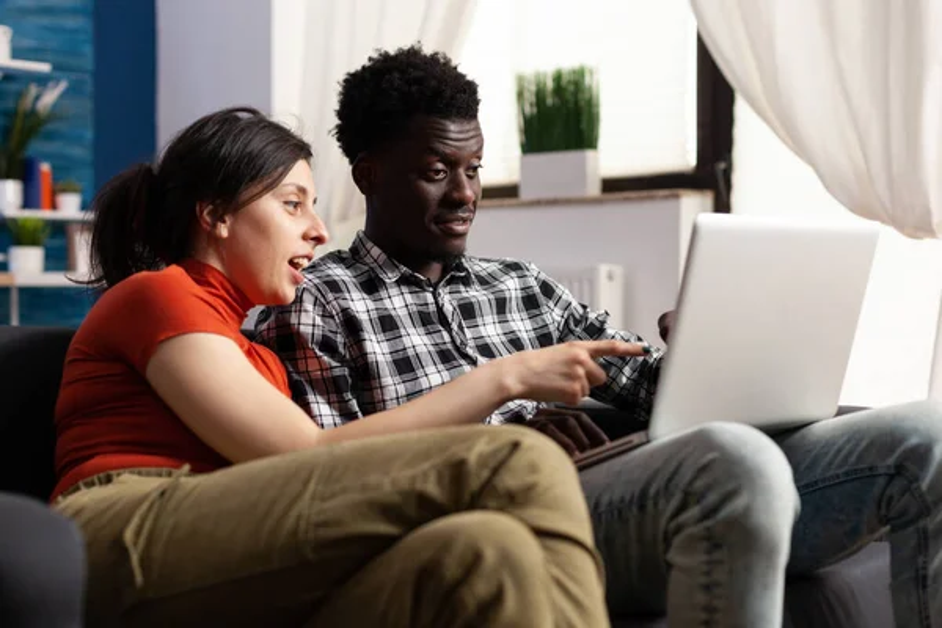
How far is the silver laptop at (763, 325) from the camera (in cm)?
144.0
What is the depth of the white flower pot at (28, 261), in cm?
385.7
